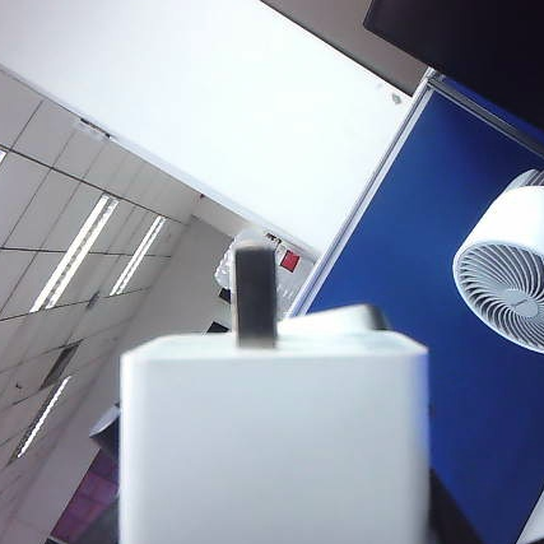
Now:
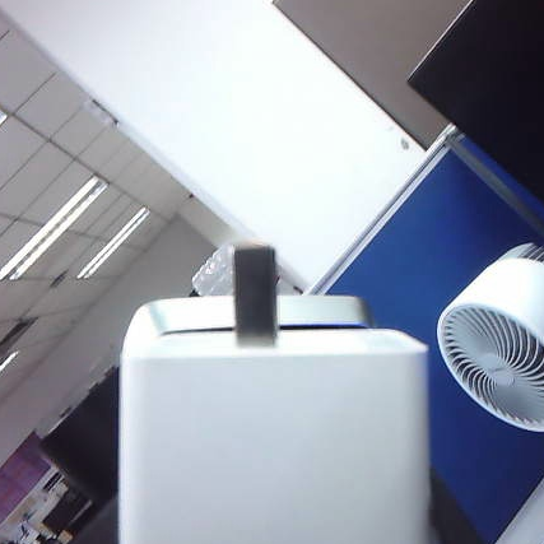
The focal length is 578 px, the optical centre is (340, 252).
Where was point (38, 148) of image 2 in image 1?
[44, 177]
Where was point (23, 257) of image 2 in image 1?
[54, 286]
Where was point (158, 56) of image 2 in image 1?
[134, 61]
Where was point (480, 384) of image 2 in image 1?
[506, 319]
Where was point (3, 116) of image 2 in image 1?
[1, 153]
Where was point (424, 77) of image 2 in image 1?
[378, 17]
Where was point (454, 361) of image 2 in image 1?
[476, 302]
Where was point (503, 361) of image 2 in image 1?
[524, 293]
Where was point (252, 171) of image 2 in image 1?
[251, 156]
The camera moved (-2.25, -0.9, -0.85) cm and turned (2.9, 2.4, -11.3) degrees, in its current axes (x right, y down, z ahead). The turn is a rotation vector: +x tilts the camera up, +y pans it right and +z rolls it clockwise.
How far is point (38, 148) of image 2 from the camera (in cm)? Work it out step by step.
In image 1: (44, 177)
Lens distortion: small
Corrected for the turn = (44, 177) rotated by (-2.9, -2.4, 11.3) degrees = (33, 145)
Disparity in x = 33 − 38 = -5 px, too small to triangulate
Depth ≈ 250.0 cm
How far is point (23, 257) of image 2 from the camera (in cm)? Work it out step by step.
In image 1: (54, 286)
Lens distortion: small
Corrected for the turn = (54, 286) rotated by (-2.9, -2.4, 11.3) degrees = (19, 256)
Disparity in x = 19 − 23 = -4 px, too small to triangulate
Depth ≈ 305.6 cm
